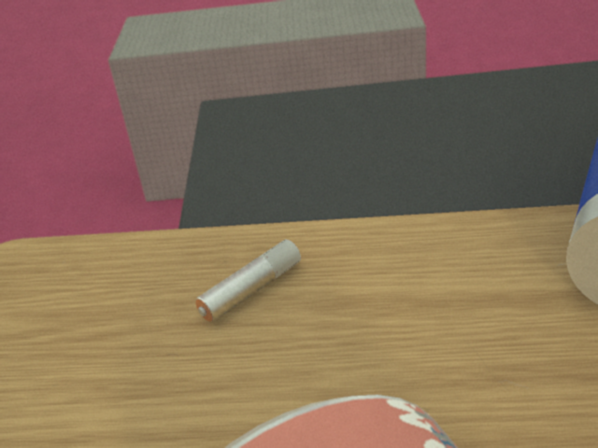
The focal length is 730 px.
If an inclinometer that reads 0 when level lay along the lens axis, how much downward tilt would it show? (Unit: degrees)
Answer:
36°
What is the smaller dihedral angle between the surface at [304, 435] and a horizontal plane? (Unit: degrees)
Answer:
1°
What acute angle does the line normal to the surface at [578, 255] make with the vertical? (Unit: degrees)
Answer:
90°
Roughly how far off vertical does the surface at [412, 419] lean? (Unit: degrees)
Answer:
49°
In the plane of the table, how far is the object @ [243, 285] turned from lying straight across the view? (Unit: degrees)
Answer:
44°
